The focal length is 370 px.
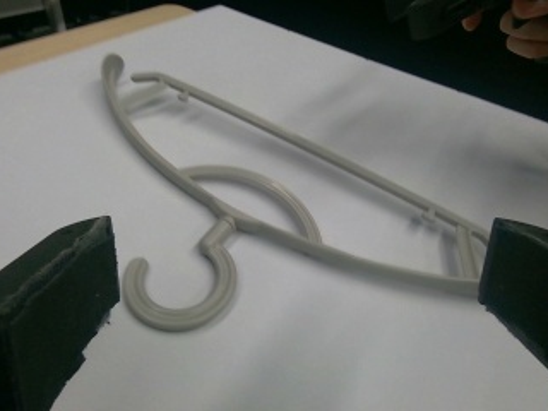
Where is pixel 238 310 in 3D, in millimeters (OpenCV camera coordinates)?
(-21, 61, 215)

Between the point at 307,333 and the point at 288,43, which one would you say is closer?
the point at 307,333

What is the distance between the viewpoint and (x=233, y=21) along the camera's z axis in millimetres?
538

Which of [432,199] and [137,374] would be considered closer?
[137,374]

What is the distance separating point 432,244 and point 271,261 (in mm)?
125

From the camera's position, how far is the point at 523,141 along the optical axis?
16.21 inches

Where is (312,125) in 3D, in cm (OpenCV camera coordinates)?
(3.8, -7.9, 37.0)

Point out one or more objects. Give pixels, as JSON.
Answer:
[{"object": "hanger", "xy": [279, 206]}]

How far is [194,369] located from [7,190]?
185 millimetres

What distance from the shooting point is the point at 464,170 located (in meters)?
0.36

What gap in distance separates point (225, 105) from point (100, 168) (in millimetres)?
128

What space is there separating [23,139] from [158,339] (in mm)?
212

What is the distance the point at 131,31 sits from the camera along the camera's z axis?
19.94 inches

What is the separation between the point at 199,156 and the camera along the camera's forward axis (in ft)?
1.02

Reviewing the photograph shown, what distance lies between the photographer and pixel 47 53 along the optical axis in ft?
1.43

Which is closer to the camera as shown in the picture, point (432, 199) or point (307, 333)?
point (307, 333)

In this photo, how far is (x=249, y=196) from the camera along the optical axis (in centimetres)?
28.5

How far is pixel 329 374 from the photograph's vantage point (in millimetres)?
197
